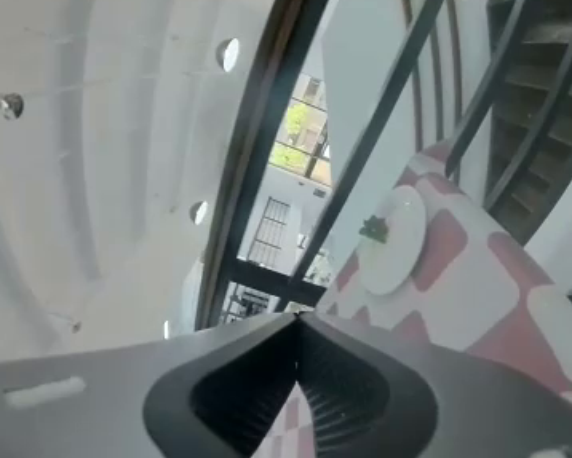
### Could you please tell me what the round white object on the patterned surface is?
It is a plate.

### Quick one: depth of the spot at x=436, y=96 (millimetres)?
1533

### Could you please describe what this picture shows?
A gripper points towards a pink and white patterned surface holding a white plate with a small green item on it, inside a building with railings, windows and round ceiling lights.

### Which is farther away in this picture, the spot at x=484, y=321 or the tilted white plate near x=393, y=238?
tilted white plate near x=393, y=238

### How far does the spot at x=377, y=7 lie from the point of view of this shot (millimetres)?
1262

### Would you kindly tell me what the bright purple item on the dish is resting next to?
The item on the dish is green, not purple.

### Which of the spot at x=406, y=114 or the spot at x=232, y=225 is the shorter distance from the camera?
spot at x=232, y=225

